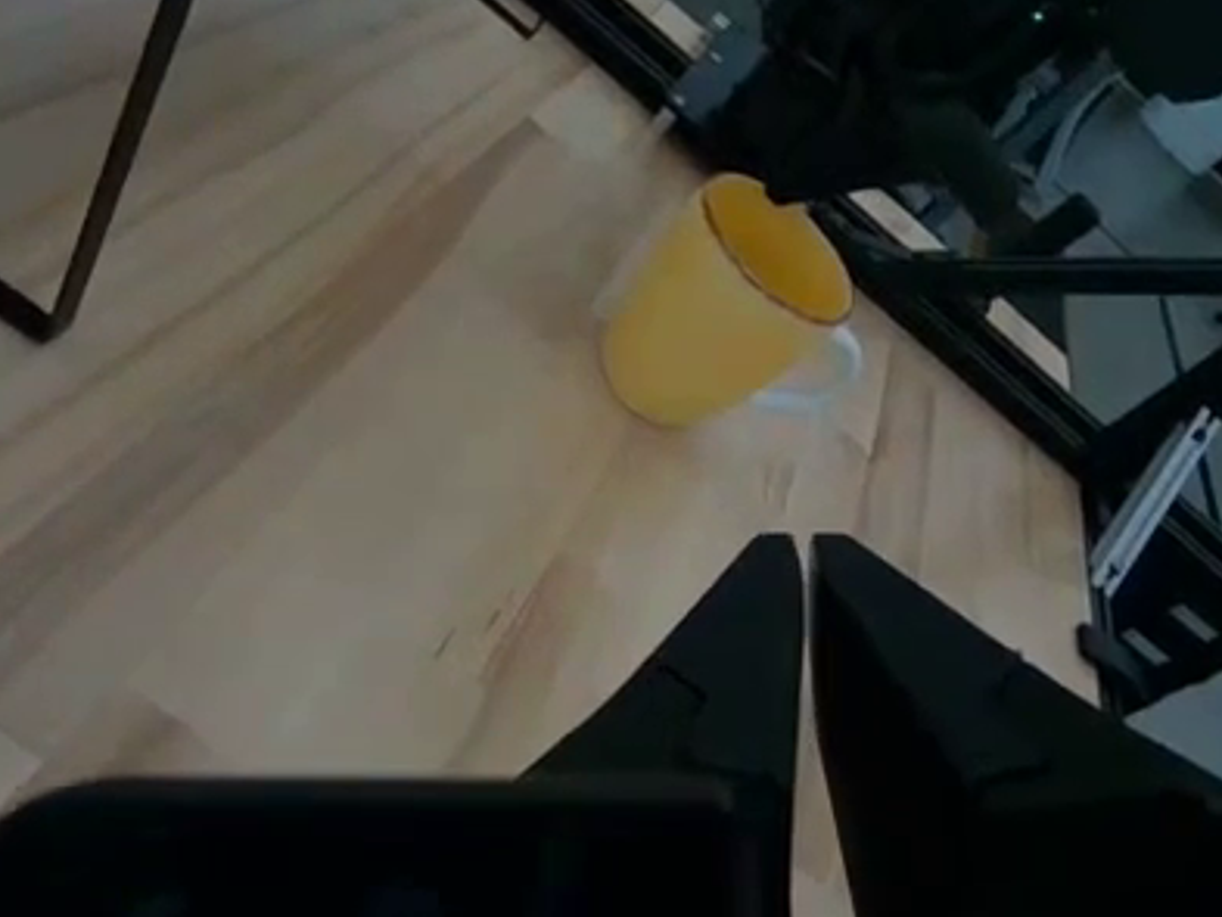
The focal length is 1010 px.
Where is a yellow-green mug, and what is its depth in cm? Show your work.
Pixel: (735, 303)
Opposite edges: (620, 308), (849, 284)
Span in pixels = √((849 - 620)² + (308 - 284)²) = 230 px
Actual span ≈ 10.6 cm
Depth = focal length · actual span / span in pixels = 1010 · 10.6 / 230 = 46.5 cm
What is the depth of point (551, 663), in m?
0.369
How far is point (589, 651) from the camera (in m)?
0.384
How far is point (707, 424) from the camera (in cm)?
51.8
